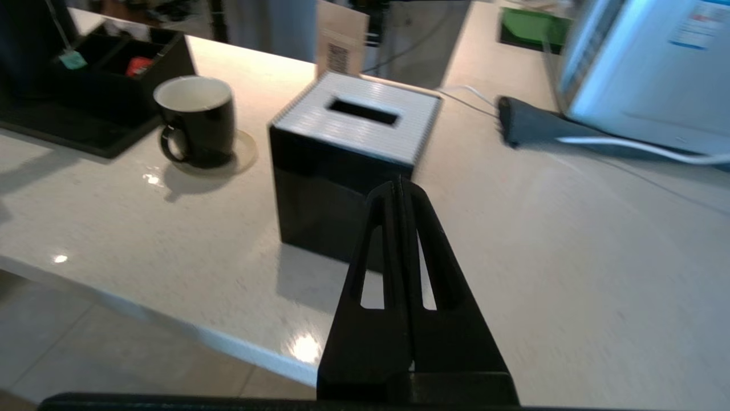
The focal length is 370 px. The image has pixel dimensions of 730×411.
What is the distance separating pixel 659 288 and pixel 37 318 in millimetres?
1672

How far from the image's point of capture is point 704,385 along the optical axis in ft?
1.099

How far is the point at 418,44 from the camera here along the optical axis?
166.1 cm

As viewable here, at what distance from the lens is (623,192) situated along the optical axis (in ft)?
1.718

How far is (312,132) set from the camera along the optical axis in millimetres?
307

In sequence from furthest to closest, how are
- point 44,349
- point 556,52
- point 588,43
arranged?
point 44,349 → point 556,52 → point 588,43

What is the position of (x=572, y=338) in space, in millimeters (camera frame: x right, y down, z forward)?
(199, 126, 355)

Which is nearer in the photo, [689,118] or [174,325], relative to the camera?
[174,325]

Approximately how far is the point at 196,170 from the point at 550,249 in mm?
449

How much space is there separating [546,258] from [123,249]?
46.1 cm

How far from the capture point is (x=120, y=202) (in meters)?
0.422

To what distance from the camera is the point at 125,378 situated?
1.115m

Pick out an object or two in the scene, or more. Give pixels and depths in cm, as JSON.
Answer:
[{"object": "cup", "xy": [197, 119], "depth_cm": 43.3}]

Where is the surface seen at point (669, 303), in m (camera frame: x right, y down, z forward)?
(0.327, 0.103, 0.395)

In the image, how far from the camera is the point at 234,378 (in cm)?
113.9

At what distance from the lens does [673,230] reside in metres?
0.477

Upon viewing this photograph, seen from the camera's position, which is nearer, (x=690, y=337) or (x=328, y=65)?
(x=690, y=337)

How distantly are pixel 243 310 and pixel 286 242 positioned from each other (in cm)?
8.7
